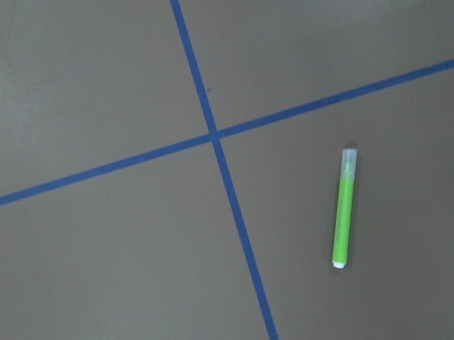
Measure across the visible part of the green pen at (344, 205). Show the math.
Physical span: about 13.7 cm
Edge pixels: (338, 268), (350, 149)
Apparent span = sqrt((350 - 338)^2 + (268 - 149)^2) = 120 px
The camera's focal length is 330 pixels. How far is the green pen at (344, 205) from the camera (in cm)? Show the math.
Depth = focal length * physical span / apparent span = 330 * 13.7 / 120 = 37.7 cm
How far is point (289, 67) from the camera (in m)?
0.397
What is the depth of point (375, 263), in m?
0.384
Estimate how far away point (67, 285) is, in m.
0.393
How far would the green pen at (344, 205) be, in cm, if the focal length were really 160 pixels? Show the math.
Depth = focal length * physical span / apparent span = 160 * 13.7 / 120 = 18.3 cm
